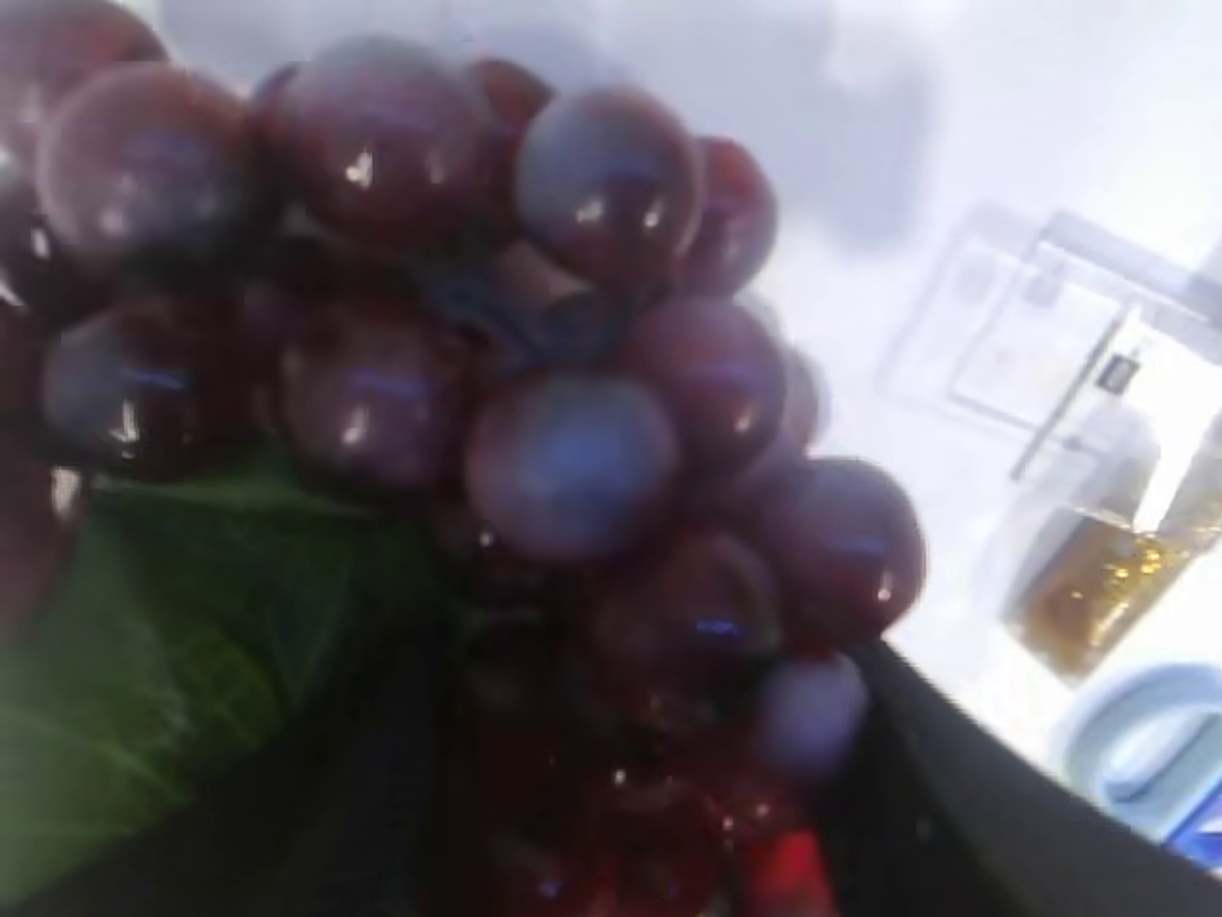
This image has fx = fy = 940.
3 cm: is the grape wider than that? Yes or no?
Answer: No.
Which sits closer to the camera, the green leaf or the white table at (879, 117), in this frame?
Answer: The green leaf is closer to the camera.
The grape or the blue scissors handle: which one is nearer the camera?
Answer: It looks like the grape is nearer.
